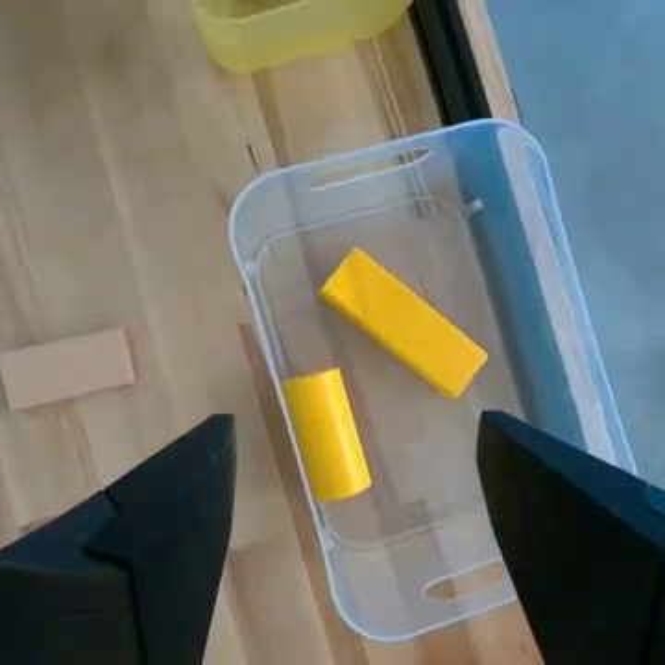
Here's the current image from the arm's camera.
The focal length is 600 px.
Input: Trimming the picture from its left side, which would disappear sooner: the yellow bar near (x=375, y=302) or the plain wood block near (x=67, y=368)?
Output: the plain wood block
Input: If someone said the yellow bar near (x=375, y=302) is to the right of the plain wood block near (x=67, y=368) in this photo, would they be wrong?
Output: no
